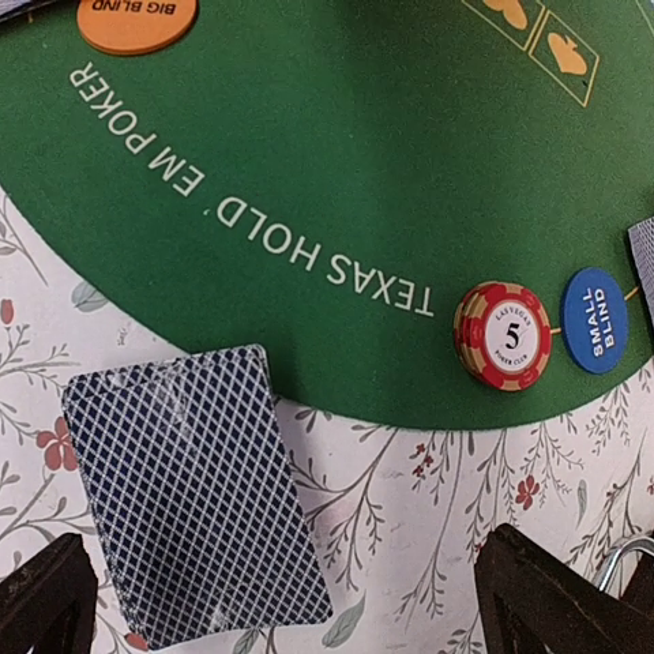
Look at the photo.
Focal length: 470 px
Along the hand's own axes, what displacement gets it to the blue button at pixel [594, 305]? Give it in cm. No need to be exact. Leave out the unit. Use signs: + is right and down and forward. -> [14, -2, 10]
